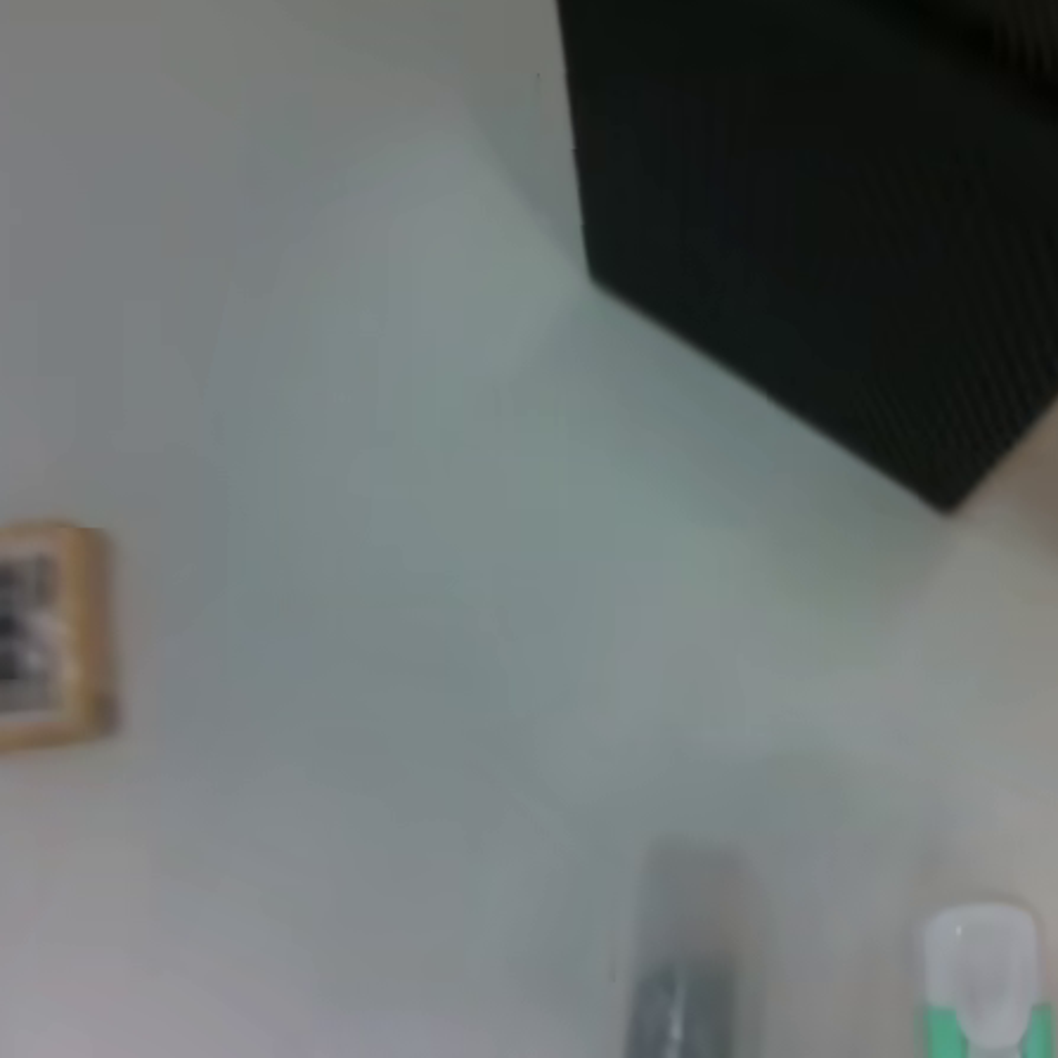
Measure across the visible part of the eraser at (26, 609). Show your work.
Physical size ~ 3.3 cm
Edges: (24, 524), (30, 746)
Size in pixels = sqrt((30 - 24)**2 + (746 - 524)**2) = 222 px
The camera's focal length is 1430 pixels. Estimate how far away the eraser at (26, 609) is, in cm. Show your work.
Depth = focal length * physical size / size in pixels = 1430 * 3.3 / 222 = 21.3 cm
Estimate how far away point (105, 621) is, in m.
0.22
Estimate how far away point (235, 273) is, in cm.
23.6
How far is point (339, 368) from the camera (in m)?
0.23
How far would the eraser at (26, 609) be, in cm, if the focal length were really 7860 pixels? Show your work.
Depth = focal length * physical size / size in pixels = 7860 * 3.3 / 222 = 116.8 cm
